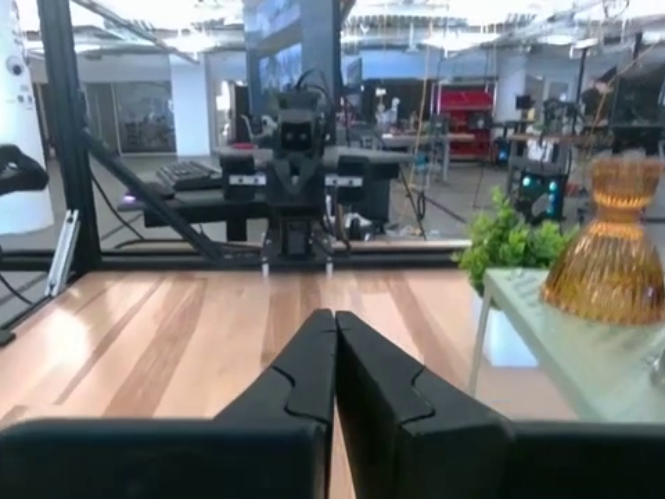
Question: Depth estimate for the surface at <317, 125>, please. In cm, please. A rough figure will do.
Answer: 56

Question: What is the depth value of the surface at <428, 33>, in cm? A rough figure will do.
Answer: 467

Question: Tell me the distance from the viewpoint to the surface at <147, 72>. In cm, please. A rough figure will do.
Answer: 430

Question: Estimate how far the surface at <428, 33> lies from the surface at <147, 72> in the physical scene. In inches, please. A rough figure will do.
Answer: 112

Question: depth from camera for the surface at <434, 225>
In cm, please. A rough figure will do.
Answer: 424

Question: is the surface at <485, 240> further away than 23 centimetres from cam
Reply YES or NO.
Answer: YES

